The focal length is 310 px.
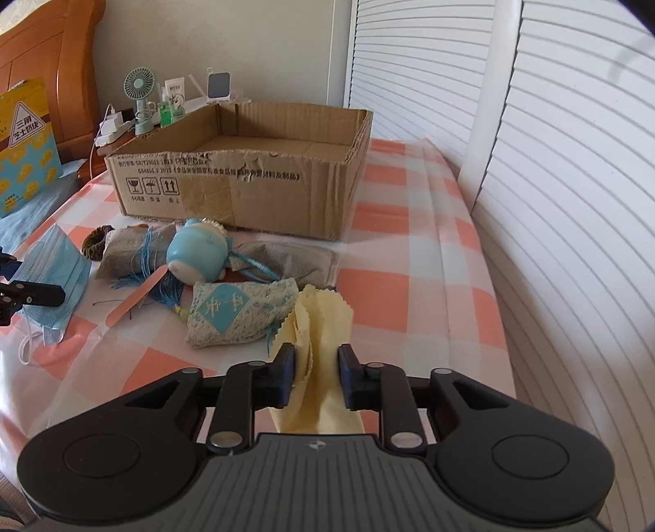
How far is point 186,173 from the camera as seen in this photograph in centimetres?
23.7

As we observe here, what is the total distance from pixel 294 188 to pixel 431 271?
0.129m

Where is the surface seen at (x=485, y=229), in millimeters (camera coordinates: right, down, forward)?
(222, -67, 366)

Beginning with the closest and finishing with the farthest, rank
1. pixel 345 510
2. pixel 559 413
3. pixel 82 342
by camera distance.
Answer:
1. pixel 345 510
2. pixel 82 342
3. pixel 559 413

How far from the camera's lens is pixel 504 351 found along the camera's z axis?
18.3 cm

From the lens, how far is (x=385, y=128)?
697 mm

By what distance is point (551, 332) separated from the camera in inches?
10.34

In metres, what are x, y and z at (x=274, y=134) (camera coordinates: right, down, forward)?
(-0.072, -0.225, 0.432)

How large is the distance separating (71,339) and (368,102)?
876 mm

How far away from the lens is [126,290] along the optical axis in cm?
21.3

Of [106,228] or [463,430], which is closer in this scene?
[463,430]

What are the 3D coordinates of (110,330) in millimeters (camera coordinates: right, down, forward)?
(-153, 37, 183)

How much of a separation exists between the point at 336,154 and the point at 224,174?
20.4 centimetres

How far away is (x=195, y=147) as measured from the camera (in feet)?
1.291

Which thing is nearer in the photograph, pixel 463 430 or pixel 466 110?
pixel 463 430

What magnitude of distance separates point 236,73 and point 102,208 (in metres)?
0.787

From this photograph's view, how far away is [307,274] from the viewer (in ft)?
0.672

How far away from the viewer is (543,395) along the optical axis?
269 millimetres

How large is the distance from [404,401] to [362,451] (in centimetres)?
2.5

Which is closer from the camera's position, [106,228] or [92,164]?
[106,228]

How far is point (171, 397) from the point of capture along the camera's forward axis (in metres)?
0.074

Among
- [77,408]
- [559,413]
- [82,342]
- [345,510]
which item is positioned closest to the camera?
[345,510]

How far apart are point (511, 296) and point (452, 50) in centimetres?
41.1
